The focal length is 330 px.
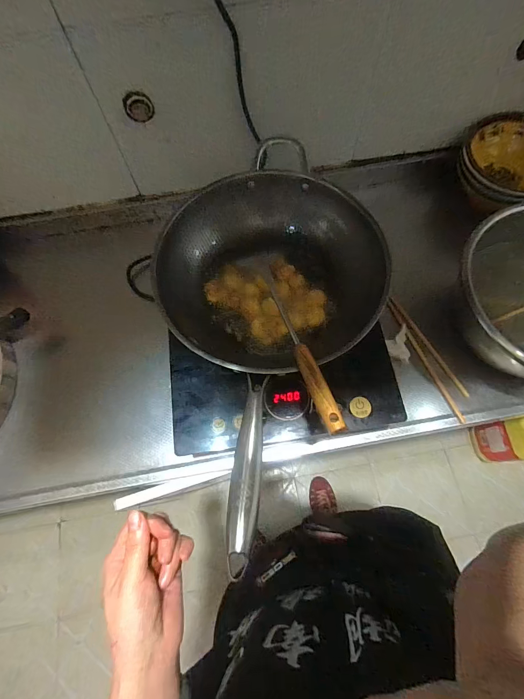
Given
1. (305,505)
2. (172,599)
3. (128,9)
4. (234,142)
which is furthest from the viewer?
(305,505)

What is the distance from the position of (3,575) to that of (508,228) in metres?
1.69

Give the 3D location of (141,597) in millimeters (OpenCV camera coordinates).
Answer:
(-92, 188, 254)

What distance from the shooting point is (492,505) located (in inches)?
44.68

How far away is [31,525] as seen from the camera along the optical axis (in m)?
1.13

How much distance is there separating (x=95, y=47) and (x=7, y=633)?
1559 millimetres

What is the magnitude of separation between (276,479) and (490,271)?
3.167ft

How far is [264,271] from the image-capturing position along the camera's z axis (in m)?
0.53

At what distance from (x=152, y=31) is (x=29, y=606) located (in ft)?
5.05

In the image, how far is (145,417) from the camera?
572mm

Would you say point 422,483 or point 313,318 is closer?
point 313,318

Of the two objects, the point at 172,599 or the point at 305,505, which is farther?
the point at 305,505

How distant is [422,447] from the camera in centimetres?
125.9

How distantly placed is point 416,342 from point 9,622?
1.47m

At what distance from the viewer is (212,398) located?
0.49 meters

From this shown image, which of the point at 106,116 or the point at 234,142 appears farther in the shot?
the point at 234,142

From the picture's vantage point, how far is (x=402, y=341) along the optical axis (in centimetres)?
60.1

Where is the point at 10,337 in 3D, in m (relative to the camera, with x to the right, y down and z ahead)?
(-0.446, -0.020, 0.593)

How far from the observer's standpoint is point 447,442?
1.25 meters

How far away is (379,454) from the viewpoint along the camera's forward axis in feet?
4.20

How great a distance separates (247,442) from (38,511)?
1.18m

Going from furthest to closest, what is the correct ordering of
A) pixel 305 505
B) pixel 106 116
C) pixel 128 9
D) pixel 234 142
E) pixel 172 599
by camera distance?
pixel 305 505 > pixel 234 142 > pixel 106 116 > pixel 128 9 > pixel 172 599

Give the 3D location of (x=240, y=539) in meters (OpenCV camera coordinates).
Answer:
(-0.020, 0.173, 0.305)
